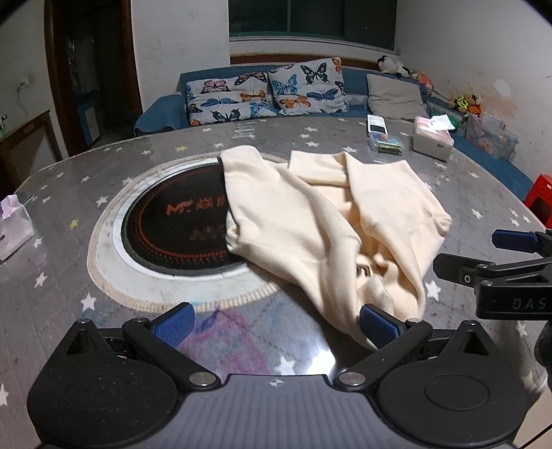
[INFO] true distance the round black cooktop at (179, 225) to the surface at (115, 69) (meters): 3.73
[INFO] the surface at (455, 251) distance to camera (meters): 0.25
